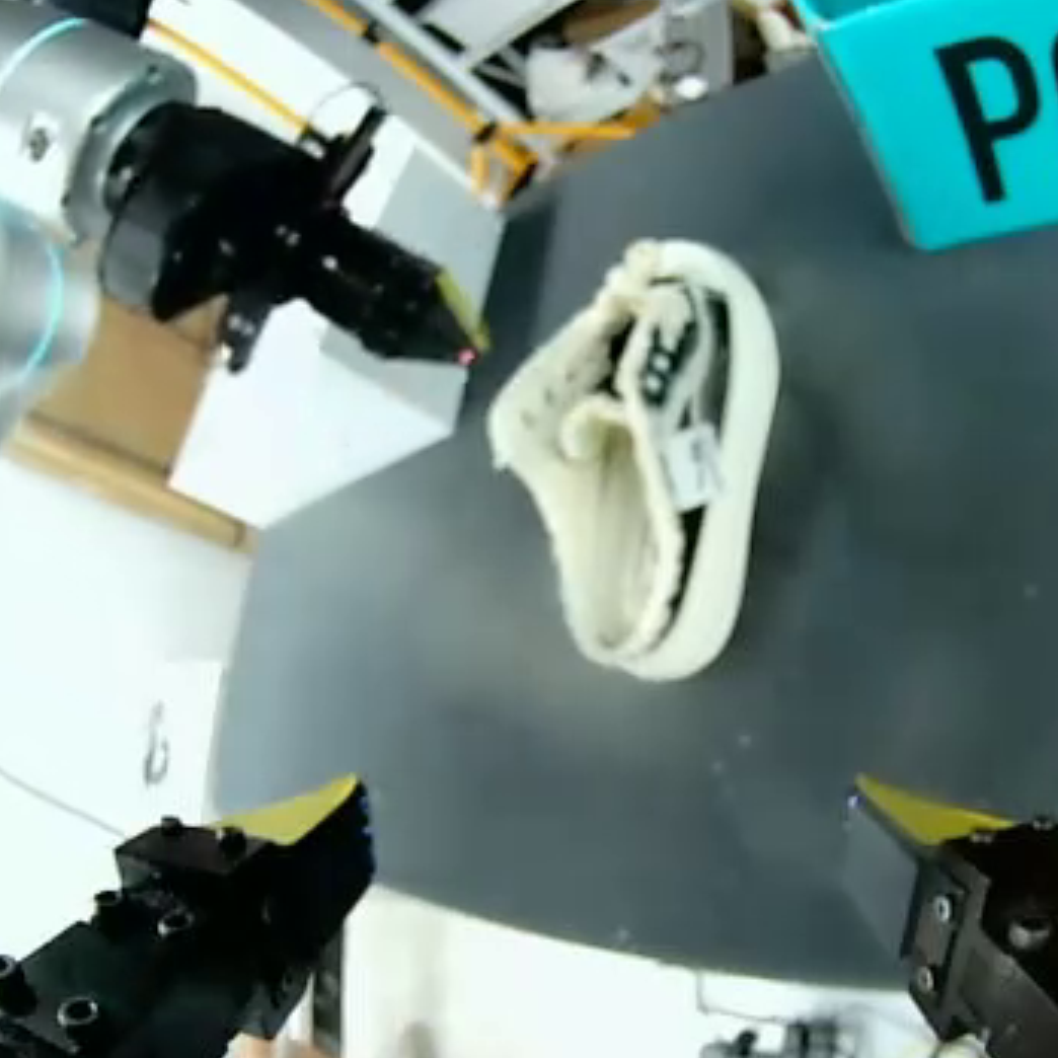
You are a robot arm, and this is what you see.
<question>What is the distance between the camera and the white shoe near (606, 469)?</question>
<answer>333 millimeters</answer>
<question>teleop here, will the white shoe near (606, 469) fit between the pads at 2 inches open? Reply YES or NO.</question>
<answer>NO</answer>
